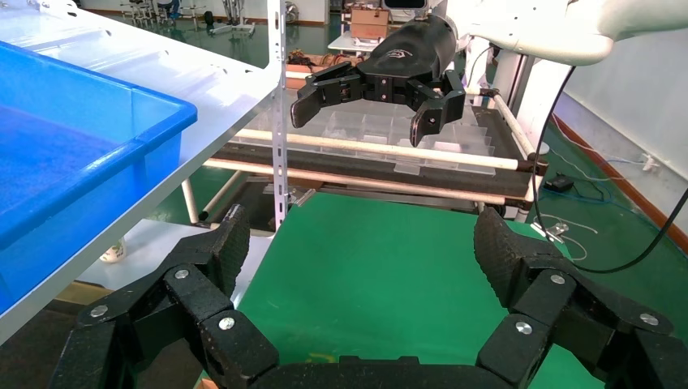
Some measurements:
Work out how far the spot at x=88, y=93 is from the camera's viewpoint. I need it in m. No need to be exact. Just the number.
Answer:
0.35
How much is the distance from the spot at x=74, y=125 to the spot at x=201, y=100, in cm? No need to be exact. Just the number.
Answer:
18
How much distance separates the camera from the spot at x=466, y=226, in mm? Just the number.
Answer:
769
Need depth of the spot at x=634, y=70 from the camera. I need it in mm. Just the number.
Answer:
2565
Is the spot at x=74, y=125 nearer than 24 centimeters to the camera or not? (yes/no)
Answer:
no
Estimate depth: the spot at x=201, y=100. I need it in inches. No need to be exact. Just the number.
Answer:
20
